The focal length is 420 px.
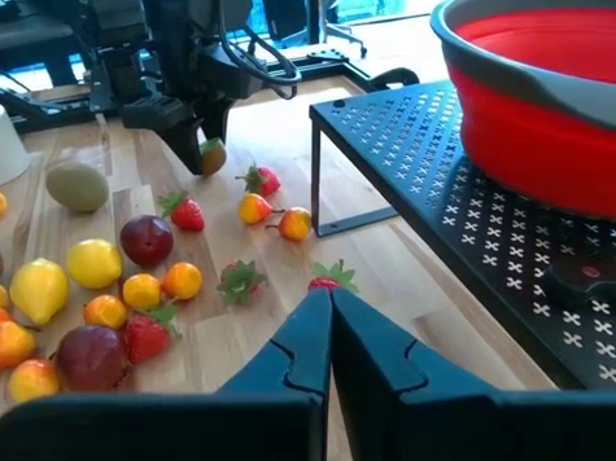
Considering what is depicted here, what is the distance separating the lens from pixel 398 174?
0.848 feet

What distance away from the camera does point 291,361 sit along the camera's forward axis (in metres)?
0.067

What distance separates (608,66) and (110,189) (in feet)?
1.609

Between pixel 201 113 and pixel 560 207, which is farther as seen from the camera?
pixel 201 113

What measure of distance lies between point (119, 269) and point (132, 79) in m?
0.396

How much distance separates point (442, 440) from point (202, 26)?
390 mm

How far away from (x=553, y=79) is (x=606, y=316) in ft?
0.321

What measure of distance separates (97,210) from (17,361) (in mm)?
199

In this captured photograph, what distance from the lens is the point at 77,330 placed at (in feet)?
0.950

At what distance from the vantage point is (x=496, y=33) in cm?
28.5

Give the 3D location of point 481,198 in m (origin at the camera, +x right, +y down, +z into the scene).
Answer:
(0.097, -0.018, 0.238)

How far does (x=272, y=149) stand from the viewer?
0.560 metres

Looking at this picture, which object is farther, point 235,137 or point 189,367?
point 235,137

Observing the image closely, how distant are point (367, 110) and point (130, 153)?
0.373 meters

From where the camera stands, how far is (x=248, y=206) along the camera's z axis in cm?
42.9

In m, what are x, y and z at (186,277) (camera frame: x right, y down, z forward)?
(-0.102, 0.040, 0.349)

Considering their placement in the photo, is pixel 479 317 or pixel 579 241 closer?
pixel 579 241

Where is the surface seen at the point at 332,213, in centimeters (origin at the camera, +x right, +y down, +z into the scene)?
(2.6, -1.9, 45.1)

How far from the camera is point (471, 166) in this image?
0.265 m

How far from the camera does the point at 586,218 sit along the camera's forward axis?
22.1 centimetres

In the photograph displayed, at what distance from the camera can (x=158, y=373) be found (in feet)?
1.010

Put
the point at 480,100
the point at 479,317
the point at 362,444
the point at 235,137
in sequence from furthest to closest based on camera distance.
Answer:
the point at 235,137 → the point at 479,317 → the point at 480,100 → the point at 362,444

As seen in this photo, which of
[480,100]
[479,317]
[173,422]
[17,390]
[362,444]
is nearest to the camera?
[173,422]
